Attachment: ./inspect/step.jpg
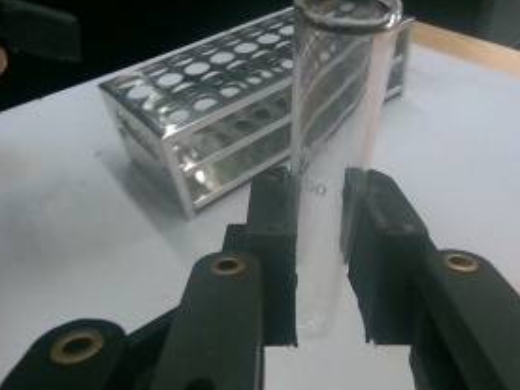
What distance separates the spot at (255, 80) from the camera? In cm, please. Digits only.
29.4
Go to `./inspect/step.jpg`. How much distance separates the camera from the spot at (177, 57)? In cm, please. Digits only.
33.3
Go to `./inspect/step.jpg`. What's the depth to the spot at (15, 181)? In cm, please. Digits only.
36.3
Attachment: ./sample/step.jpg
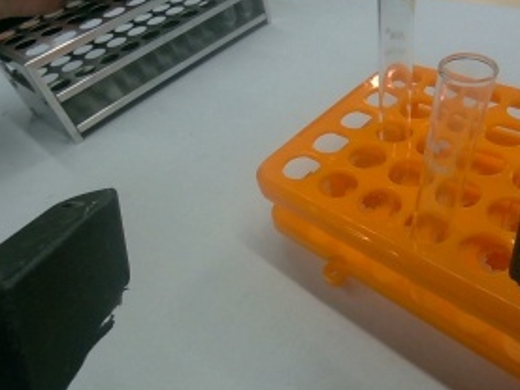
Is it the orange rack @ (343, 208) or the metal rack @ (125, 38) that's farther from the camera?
metal rack
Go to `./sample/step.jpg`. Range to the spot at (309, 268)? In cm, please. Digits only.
21.2
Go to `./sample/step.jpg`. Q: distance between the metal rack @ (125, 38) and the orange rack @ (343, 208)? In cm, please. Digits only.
28.7
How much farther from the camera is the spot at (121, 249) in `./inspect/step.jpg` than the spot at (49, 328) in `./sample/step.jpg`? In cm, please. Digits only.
22.3
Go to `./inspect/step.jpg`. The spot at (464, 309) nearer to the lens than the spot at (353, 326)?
Yes.
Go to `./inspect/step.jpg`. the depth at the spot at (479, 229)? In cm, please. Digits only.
26.0
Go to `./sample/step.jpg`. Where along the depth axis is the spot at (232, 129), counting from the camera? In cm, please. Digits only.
32.3
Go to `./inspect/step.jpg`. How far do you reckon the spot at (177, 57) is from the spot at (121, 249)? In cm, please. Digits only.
15.6
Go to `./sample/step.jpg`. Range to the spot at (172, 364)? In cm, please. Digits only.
19.2
